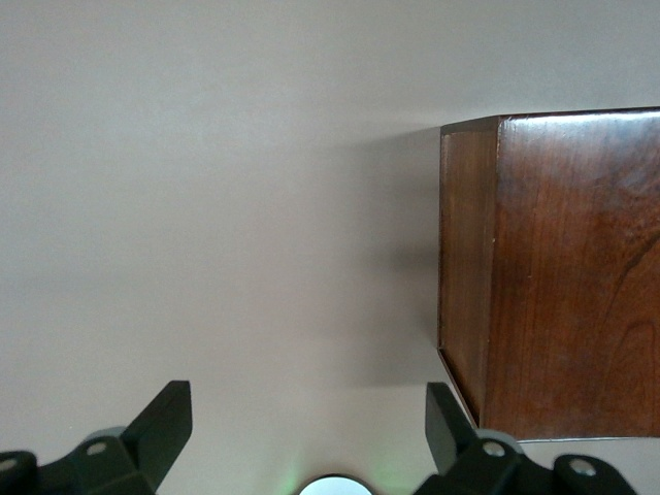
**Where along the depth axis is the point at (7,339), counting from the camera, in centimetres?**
65.0

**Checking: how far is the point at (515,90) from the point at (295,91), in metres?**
0.301

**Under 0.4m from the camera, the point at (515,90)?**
No.

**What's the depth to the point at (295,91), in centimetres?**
54.9

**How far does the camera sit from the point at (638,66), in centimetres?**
53.3

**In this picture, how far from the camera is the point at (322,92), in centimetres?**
54.8

